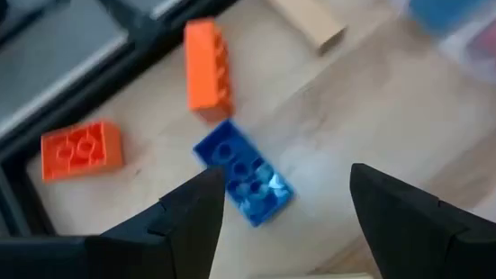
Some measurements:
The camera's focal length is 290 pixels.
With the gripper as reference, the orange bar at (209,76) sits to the left.
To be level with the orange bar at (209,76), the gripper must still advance 9.8 cm.
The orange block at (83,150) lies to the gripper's left.
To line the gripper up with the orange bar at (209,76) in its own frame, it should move 4.4 cm left and 2.1 cm up.
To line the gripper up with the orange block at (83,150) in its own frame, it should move 13.5 cm left and 3.0 cm down.
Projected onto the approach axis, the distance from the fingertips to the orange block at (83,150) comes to 9.0 cm.
